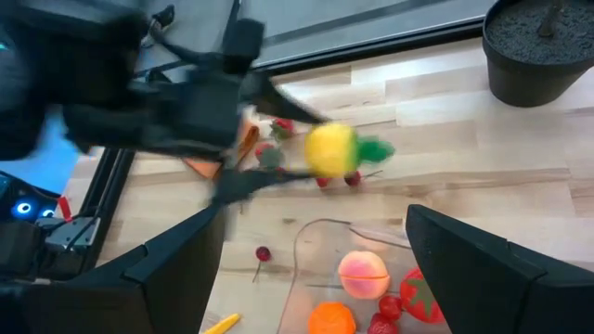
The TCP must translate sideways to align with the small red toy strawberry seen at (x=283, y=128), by 0.030m left.
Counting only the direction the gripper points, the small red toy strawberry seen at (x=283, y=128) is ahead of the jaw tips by 0.371m.
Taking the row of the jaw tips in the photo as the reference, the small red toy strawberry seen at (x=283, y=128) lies above it.
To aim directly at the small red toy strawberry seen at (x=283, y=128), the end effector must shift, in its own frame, down.
